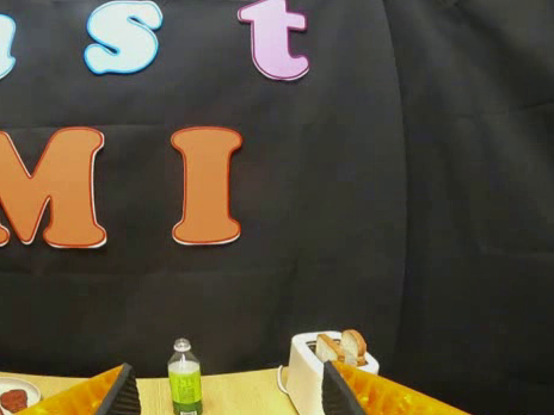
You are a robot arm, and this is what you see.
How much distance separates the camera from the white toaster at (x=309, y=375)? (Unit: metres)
Somewhere near 0.622 metres.
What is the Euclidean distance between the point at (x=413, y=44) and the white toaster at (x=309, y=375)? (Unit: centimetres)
Estimated: 105.0 centimetres.
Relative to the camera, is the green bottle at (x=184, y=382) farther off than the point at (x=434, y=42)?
Nope.
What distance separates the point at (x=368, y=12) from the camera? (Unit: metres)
It's roughly 1.053 metres from the lens.
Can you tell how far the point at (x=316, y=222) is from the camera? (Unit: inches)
The camera is 38.7 inches from the point at (x=316, y=222).
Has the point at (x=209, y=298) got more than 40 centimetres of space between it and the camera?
Yep.
